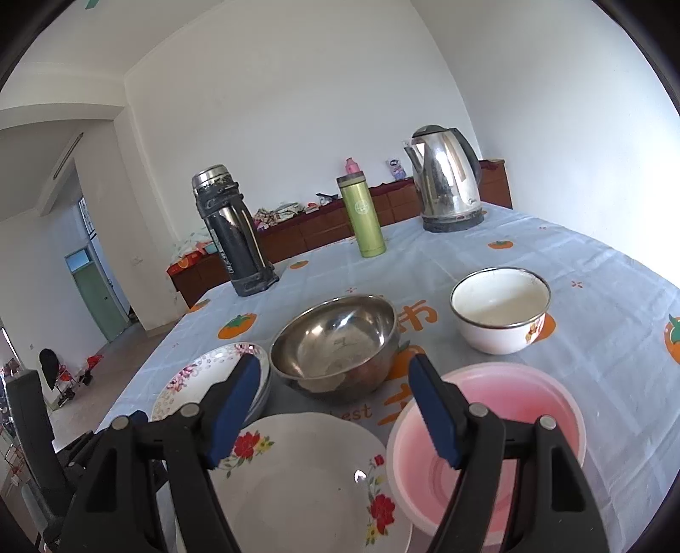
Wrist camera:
Find the distance between the surface at 226,424 and the camera.
0.07 metres
Give me the depth of the surface at 250,92.
2.02 metres
How far is the surface at 256,76 from me, looking through this camera?
1.94 metres
Tell me how far it is between the surface at 256,76 and the surface at 250,92.
0.20 metres
